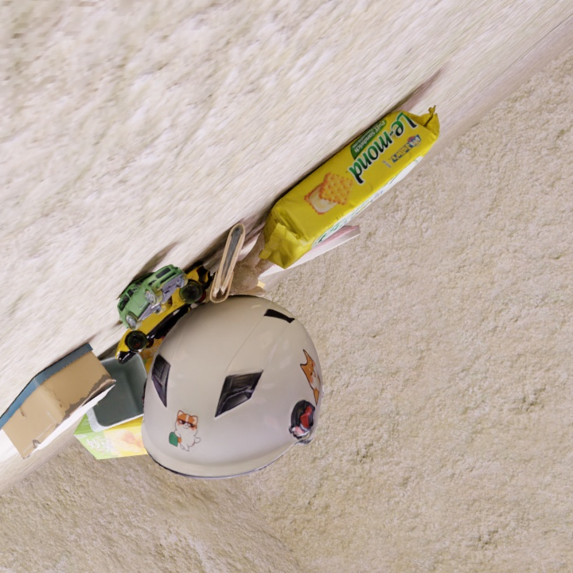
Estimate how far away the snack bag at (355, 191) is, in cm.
90.2
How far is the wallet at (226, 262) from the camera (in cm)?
85.2
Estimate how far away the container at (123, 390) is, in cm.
105.4
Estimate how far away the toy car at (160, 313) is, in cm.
86.6
